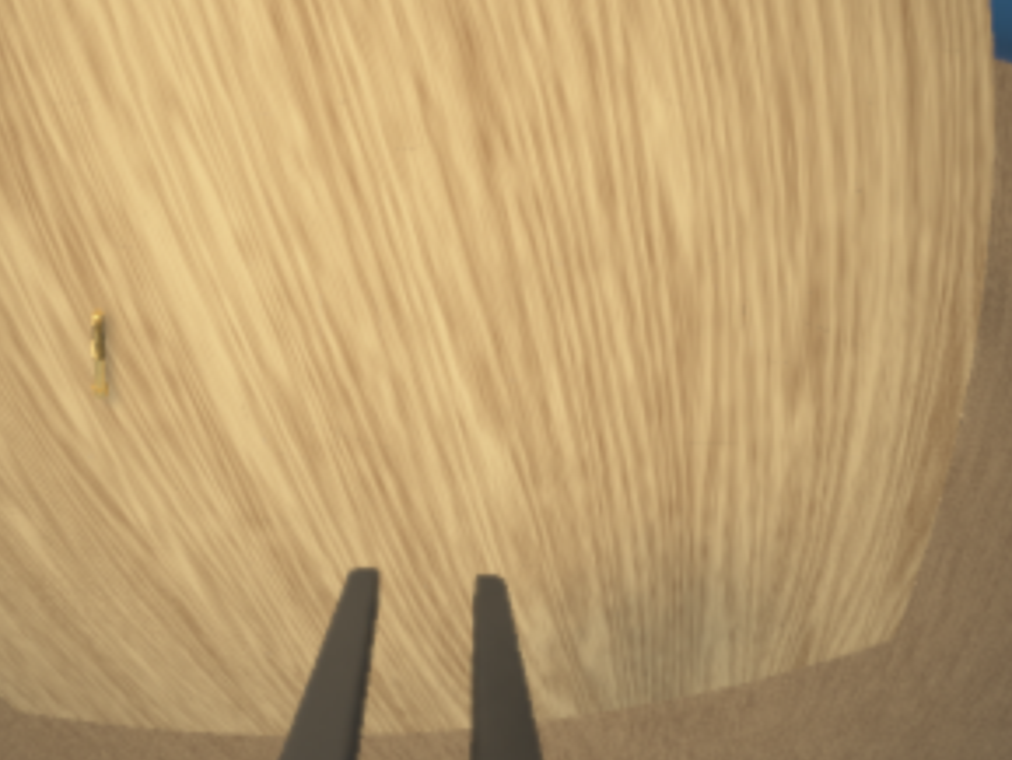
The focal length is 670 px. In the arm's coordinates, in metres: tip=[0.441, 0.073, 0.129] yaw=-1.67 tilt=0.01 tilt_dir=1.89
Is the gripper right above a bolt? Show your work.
Bolt: pixel (99, 355)
Spot straight below the gripper: (451, 282)
Error right in the picture ≈ -0.115 m
Error up in the picture ≈ -0.029 m
Picture right, in the arm's axes = (cos(yaw), sin(yaw)) = (cos(-1.67), sin(-1.67)) = (-0.099, -0.995)
Picture up, in the arm's axes = (-sin(yaw), cos(yaw)) = (0.995, -0.099)
Move = error right * picture right + error up * picture up = -0.115 * (-0.099, -0.995) + (-0.029) * (0.995, -0.099) = (-0.017, 0.117) m
Target = tip + move = (0.441, 0.073) + (-0.017, 0.117) = (0.424, 0.190) m
Length of the move = sqrt((-0.017)^2 + 0.117^2) = 0.118 m
Lined up (within 0.02 m)? 0.118 >= 0.02, so no
